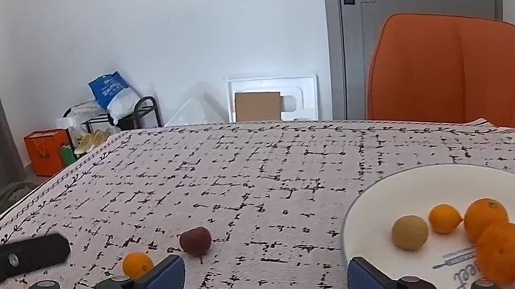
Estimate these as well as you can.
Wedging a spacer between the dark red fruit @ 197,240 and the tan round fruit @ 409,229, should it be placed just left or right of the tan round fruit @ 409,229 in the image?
left

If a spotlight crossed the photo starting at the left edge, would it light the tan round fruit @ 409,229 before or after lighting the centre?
after

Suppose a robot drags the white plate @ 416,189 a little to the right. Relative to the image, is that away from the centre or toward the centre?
away from the centre

